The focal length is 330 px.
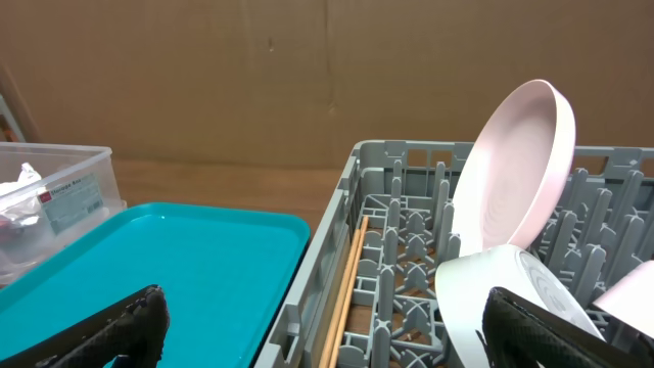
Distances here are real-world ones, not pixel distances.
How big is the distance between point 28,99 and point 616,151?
1.154 meters

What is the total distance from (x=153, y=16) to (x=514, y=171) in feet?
2.121

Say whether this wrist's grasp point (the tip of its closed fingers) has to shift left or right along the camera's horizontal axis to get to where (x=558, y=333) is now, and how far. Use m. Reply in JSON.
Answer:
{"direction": "right", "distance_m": 0.048}

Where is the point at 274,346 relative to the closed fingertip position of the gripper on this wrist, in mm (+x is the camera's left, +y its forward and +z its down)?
(27, 83, 53)

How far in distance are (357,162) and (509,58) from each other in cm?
28.8

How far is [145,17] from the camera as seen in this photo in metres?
0.612

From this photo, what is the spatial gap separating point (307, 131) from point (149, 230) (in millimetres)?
312

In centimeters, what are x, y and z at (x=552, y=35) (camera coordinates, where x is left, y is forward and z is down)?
(-32.4, 46.6, -20.9)

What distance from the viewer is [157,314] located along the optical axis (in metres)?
0.090

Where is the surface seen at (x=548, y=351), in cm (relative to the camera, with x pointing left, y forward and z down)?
(-4.7, 6.9, 3.5)

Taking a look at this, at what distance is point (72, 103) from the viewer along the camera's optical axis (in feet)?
2.484

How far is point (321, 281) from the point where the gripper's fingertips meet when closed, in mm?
171

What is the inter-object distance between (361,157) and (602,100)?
0.367 m

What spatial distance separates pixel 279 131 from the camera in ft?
2.095

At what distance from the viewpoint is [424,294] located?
1.077 ft

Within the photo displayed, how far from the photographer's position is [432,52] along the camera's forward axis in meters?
0.512

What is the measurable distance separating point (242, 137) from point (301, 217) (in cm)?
25.9

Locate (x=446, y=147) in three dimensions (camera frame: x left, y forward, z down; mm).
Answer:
(-167, 454, -48)

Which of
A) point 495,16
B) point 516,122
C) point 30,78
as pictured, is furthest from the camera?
point 30,78

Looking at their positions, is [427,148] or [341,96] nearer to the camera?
[427,148]

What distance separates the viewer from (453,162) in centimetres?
45.7

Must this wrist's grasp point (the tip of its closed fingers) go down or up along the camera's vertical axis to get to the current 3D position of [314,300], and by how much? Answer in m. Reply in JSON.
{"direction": "down", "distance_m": 0.050}

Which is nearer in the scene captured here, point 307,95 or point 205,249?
point 205,249

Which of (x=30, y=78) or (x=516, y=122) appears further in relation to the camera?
(x=30, y=78)

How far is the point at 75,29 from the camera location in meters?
0.666

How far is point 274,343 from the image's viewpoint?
0.187m

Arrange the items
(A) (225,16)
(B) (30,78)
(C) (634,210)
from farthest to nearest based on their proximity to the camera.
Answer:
(B) (30,78) > (A) (225,16) > (C) (634,210)
